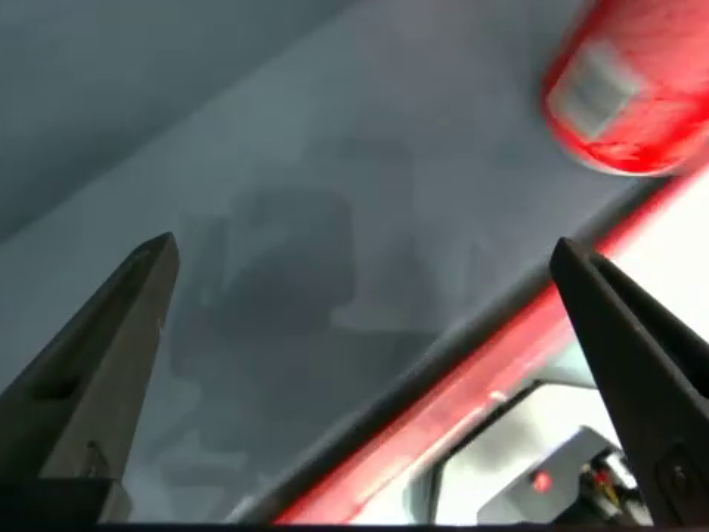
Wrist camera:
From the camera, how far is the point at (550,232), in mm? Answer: 188 millimetres
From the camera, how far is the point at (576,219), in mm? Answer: 189 millimetres
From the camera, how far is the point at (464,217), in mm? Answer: 190 millimetres
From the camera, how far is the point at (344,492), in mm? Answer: 167 millimetres
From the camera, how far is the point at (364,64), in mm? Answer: 214 millimetres
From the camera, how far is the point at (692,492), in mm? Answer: 80 millimetres
